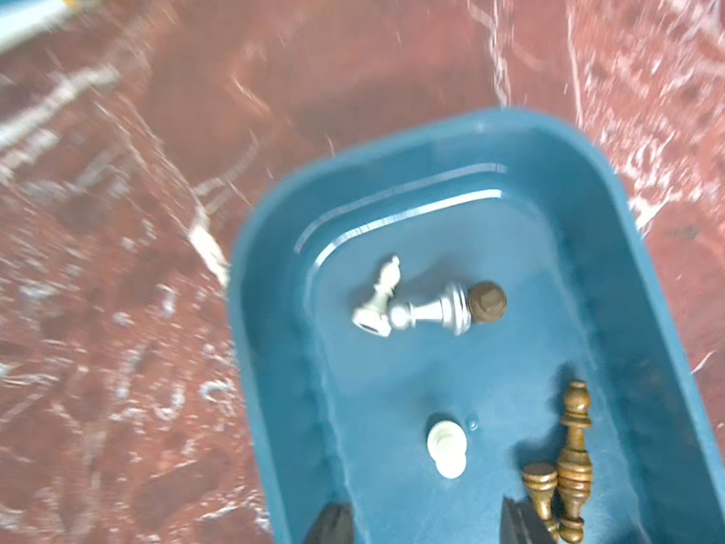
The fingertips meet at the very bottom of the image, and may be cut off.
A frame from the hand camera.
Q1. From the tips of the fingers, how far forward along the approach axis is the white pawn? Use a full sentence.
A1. Counting only the direction the gripper points, the white pawn is ahead of the jaw tips by 4 inches.

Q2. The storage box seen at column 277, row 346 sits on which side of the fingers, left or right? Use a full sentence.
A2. The lateral correction needed for the storage box is to the left.

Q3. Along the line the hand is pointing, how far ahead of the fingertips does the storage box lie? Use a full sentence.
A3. Along where the gripper points, the separation between its tips and the storage box is 4 inches.

